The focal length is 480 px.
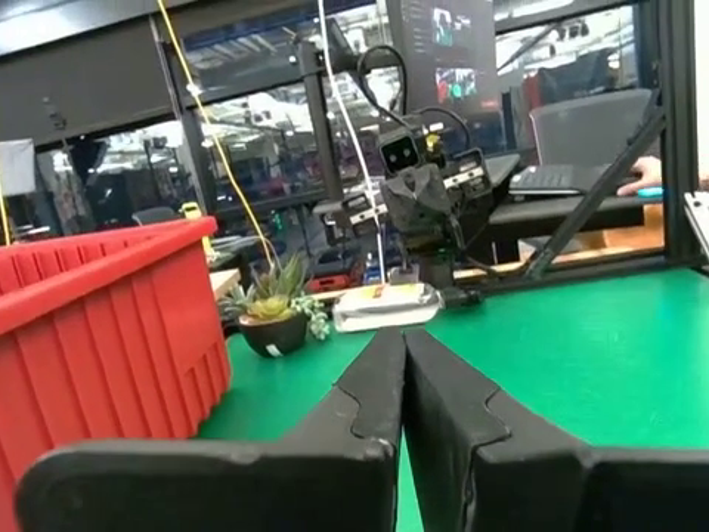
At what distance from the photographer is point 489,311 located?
696 millimetres

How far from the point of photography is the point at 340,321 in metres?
0.71

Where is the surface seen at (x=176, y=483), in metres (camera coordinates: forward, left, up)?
(0.035, 0.013, -0.016)

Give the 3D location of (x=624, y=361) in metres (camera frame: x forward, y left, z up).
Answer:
(0.494, -0.278, -0.098)

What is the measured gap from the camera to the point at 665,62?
2.150 ft

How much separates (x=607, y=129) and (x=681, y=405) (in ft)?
5.42

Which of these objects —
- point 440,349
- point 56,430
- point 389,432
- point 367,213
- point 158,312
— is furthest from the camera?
point 367,213

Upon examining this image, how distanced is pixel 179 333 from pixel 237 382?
18.1cm

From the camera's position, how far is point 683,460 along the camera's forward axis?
34mm

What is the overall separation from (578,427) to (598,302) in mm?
297

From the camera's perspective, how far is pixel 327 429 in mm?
62

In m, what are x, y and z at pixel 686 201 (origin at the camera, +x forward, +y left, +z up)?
(0.692, -0.477, 0.093)

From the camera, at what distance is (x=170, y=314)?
460 millimetres

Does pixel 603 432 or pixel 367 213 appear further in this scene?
pixel 367 213

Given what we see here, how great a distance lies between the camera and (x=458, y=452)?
0.06 meters

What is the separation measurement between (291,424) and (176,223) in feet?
0.89

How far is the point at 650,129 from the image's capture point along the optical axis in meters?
0.68

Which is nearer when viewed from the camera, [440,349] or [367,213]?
[440,349]

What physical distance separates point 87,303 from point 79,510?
13.94 inches

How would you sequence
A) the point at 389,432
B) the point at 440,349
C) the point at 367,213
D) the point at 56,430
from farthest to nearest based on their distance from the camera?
1. the point at 367,213
2. the point at 56,430
3. the point at 440,349
4. the point at 389,432

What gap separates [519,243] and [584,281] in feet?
1.13

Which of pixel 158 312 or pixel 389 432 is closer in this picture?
pixel 389 432

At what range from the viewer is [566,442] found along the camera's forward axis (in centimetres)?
5.9
